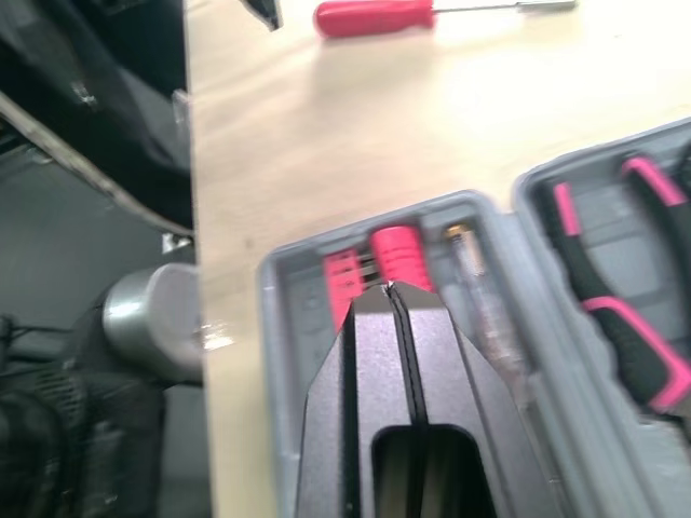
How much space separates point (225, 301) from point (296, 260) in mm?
50

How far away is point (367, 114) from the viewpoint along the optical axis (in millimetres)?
275

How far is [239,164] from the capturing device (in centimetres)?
28.3

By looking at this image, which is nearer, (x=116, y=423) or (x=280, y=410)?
(x=280, y=410)

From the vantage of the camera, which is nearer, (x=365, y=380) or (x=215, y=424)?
(x=365, y=380)

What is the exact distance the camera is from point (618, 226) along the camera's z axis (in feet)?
0.614

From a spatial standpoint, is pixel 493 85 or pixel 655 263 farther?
pixel 493 85

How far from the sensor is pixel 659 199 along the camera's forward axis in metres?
0.181

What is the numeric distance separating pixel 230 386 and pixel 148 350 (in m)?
0.123

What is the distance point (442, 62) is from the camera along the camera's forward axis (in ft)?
0.928

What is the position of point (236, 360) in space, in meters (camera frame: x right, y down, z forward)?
(-0.057, 0.053, 0.215)

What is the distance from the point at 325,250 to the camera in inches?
8.40

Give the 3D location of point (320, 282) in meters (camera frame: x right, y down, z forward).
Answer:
(-0.015, 0.012, 0.212)

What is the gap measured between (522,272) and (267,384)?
121mm

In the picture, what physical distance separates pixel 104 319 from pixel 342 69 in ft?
0.823

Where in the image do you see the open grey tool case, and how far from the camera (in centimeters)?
(284,323), 20.5 centimeters

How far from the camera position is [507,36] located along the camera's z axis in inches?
11.04

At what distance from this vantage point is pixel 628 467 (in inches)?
5.55
